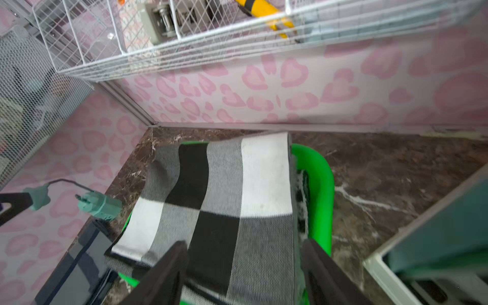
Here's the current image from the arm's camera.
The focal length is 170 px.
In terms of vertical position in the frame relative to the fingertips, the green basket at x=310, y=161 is further up.
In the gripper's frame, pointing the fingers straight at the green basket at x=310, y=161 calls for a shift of 4.3 inches to the right and 1.8 inches down.
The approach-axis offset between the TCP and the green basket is 7.0 inches.
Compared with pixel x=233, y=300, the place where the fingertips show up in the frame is higher.
